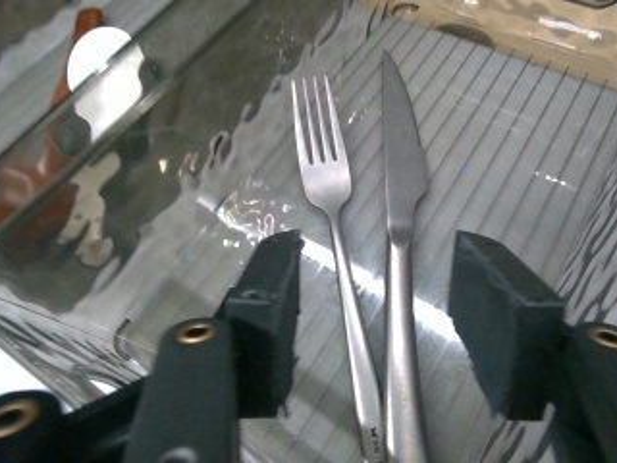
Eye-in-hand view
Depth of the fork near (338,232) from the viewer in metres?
0.190 metres

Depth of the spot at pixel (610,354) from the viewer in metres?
0.058 metres

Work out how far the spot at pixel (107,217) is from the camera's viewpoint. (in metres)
0.151 metres

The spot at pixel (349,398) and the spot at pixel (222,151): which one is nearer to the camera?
the spot at pixel (349,398)

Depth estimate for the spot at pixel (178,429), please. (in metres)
0.050 metres

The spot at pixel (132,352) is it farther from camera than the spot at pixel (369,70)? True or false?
false

